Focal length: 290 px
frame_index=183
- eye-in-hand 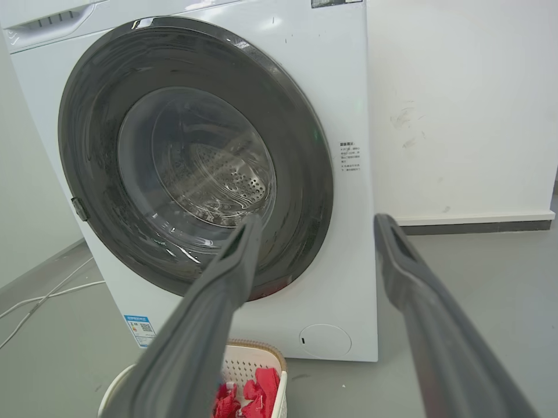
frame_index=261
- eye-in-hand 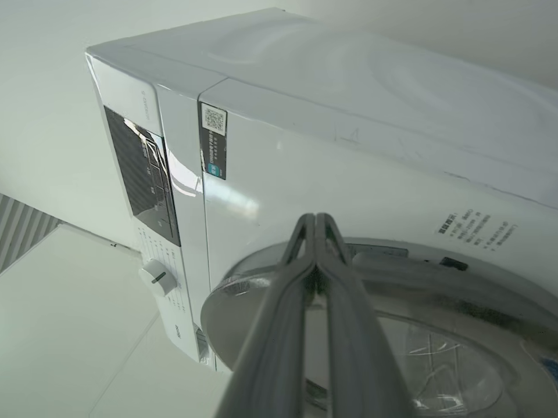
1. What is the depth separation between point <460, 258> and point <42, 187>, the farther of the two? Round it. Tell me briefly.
146 cm behind.
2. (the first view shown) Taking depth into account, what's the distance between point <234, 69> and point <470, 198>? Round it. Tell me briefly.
Roughly 95 cm.
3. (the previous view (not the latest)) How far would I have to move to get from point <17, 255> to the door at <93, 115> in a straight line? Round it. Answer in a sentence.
I get 104 cm.
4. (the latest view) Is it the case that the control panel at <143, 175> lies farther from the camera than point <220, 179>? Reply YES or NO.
YES
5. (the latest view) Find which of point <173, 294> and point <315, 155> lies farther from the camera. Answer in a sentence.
Point <173, 294> is deeper.
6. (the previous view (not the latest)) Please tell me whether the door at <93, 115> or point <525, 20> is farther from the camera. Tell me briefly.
Point <525, 20>.
